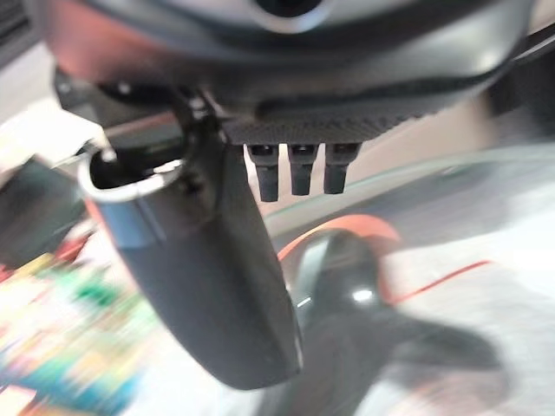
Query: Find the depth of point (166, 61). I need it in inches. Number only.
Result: 1.7
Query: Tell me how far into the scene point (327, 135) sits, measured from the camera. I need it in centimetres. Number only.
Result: 7.1
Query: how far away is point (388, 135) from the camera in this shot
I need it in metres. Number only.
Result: 0.479
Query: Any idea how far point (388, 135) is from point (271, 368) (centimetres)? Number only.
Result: 47.7
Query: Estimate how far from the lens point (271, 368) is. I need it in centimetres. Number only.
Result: 10.0
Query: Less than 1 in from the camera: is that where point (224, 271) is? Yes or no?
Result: no
